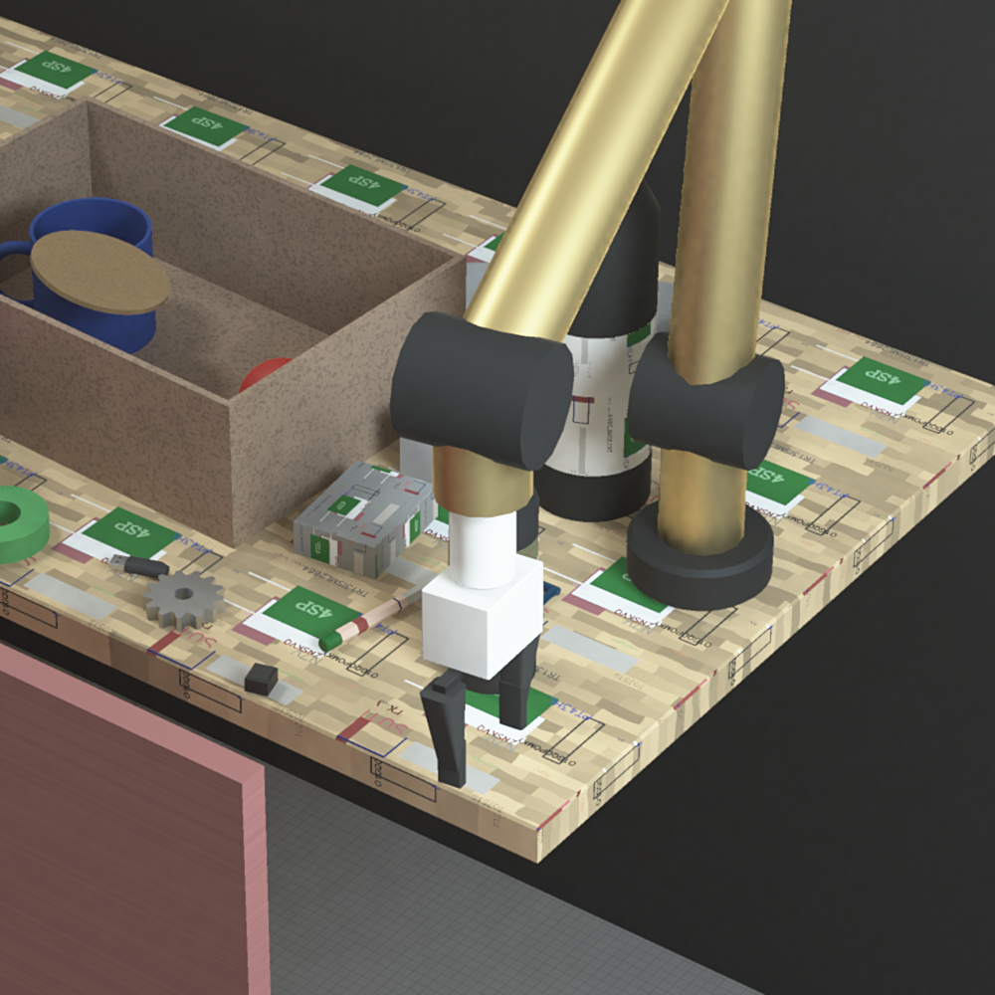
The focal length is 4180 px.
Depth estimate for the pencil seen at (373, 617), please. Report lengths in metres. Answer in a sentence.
The distance from the camera to the pencil seen at (373, 617) comes out to 2.87 m.
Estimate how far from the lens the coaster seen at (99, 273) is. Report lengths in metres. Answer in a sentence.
The coaster seen at (99, 273) appears at a camera distance of 3.06 m.
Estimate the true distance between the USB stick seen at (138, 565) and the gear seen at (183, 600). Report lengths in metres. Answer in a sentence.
The Euclidean distance from the USB stick seen at (138, 565) to the gear seen at (183, 600) measures 0.06 m.
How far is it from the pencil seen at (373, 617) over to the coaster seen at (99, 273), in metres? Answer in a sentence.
In the real scene, the pencil seen at (373, 617) and the coaster seen at (99, 273) are separated by 0.37 m, point to point.
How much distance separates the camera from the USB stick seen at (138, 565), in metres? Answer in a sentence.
The USB stick seen at (138, 565) appears at a camera distance of 2.92 m.
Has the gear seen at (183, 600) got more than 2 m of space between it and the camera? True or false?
True.
